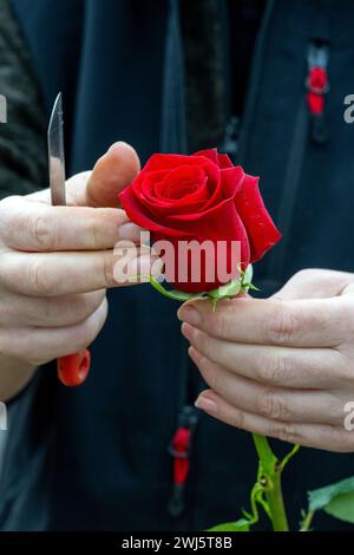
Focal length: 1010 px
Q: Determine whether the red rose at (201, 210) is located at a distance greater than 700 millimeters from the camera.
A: No.
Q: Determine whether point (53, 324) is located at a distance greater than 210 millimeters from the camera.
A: Yes.
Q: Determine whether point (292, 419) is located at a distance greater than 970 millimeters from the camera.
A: No.
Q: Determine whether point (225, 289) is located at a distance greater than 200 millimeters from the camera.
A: Yes.
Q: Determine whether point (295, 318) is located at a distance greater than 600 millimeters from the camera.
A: No.
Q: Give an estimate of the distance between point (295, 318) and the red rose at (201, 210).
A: 9.0 centimeters.
